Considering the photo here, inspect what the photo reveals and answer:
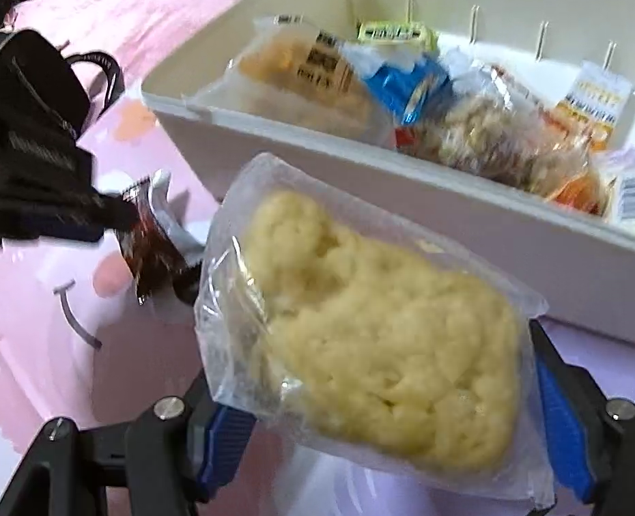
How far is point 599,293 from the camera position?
0.140 metres

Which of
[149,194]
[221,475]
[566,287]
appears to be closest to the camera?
[221,475]

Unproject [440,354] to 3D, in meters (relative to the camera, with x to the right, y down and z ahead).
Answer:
(0.026, 0.021, 0.087)

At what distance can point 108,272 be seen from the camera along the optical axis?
251mm

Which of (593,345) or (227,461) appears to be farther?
(593,345)

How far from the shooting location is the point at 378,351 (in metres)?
0.086

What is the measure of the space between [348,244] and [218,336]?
0.038 meters

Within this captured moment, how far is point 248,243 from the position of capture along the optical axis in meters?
0.095

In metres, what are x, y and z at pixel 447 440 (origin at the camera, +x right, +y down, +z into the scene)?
(0.025, 0.039, 0.079)

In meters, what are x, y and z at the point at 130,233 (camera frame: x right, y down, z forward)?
(-0.110, -0.012, 0.228)

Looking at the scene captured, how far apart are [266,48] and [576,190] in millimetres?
167

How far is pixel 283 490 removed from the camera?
169mm

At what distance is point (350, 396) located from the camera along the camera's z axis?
0.263 ft

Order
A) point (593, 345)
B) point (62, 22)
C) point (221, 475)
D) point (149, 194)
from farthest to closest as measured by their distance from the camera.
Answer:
point (62, 22), point (149, 194), point (593, 345), point (221, 475)

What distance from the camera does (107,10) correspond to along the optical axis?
0.844m

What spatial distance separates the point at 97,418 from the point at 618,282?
0.858 ft

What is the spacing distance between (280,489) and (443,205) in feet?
0.467

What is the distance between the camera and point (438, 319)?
92 mm

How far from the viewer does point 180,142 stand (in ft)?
0.686

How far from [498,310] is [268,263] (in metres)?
0.057

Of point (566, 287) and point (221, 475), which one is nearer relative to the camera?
point (221, 475)

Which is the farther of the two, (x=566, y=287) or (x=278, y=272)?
(x=566, y=287)

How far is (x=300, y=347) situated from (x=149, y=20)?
903 mm
